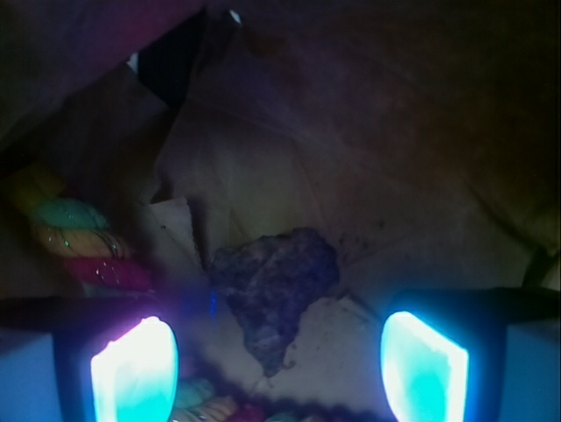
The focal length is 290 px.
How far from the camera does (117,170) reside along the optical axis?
0.309 feet

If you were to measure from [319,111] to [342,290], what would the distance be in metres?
0.066

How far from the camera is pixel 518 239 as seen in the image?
0.110m

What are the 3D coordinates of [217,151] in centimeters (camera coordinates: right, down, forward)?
(-1.7, -2.2, 10.3)

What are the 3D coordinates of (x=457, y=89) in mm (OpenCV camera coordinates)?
(60, -39, 87)

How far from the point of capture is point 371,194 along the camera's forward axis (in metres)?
0.112

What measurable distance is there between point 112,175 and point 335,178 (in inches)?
3.08

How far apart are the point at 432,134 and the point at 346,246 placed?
0.168ft

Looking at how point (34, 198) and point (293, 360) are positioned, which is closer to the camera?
point (34, 198)

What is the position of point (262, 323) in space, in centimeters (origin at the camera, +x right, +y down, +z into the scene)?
(-0.1, 2.7, 7.2)

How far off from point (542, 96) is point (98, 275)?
5.38 inches

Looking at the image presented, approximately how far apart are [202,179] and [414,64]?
0.078 m

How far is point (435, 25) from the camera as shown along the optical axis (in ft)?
0.241

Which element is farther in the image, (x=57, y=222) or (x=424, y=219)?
(x=424, y=219)

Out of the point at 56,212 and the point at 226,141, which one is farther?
the point at 226,141

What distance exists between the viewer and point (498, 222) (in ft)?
0.364

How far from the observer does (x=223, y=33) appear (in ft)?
0.282

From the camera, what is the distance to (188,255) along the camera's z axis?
9.9 centimetres

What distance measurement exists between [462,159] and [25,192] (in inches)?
5.61

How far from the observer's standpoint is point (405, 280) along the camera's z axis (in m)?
0.109

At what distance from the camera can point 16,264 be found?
0.081 meters
